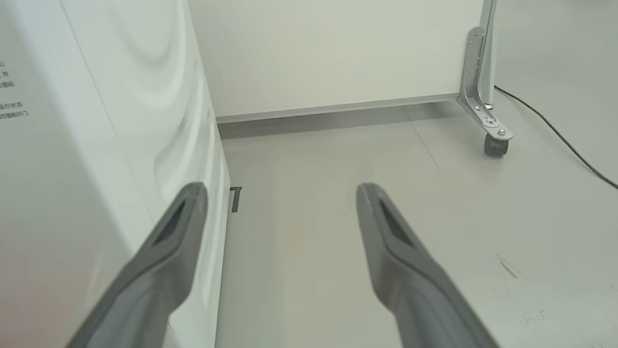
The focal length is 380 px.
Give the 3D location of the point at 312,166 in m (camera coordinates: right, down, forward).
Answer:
(0.007, -0.015, 0.804)

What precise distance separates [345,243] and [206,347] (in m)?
0.27

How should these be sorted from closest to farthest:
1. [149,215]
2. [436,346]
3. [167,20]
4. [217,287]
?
[436,346] → [149,215] → [167,20] → [217,287]

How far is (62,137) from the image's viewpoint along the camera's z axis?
211 millimetres

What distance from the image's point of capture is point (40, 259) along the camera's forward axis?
269 millimetres

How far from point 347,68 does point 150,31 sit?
20.51 inches

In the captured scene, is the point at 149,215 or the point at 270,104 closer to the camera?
the point at 149,215

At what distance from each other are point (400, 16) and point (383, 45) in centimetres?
6.3

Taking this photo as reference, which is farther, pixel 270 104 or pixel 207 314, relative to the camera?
pixel 270 104

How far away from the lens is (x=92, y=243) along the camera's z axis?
264 mm

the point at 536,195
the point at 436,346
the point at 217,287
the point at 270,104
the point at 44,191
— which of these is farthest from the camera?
the point at 270,104

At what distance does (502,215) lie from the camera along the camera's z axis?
65.6 cm

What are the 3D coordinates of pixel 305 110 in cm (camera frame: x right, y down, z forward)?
(-1.0, -14.3, 86.8)

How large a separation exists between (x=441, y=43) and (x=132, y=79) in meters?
0.68

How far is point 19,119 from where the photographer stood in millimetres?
200

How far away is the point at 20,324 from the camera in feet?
1.04

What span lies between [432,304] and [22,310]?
36.3 centimetres

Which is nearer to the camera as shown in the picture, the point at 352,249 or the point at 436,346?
the point at 436,346

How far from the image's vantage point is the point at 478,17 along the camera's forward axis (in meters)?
0.78

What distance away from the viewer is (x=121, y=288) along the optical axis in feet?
0.23

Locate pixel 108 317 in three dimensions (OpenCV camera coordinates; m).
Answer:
(-0.034, 0.024, 0.062)

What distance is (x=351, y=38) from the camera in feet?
2.54

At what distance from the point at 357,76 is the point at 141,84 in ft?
1.91
